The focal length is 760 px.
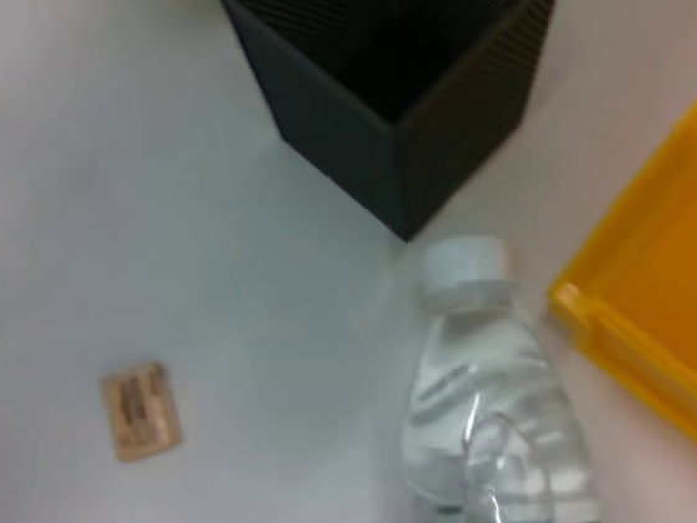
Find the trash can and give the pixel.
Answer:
[676, 345]

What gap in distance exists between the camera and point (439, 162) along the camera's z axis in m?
0.252

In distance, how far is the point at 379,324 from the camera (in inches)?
11.41

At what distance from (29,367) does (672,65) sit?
282mm

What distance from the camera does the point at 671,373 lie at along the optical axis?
0.216 meters

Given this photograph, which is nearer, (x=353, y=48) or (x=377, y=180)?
(x=377, y=180)

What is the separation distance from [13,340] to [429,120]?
19.1 cm

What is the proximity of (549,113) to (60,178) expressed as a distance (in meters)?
0.204

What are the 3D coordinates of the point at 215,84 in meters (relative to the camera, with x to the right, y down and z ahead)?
(-0.057, -0.076, 0.327)

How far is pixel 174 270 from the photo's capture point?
0.304 m

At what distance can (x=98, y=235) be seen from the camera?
12.28 inches

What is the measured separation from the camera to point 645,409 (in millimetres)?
270

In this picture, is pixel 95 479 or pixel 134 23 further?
pixel 134 23

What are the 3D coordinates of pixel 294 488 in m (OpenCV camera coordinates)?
(-0.019, 0.082, 0.275)

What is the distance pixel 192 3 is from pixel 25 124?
0.089 meters

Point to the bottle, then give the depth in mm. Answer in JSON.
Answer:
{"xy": [488, 461], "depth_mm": 229}

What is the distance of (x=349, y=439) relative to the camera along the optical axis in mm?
278

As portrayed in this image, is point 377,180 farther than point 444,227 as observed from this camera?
No

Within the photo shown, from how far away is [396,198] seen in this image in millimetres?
254
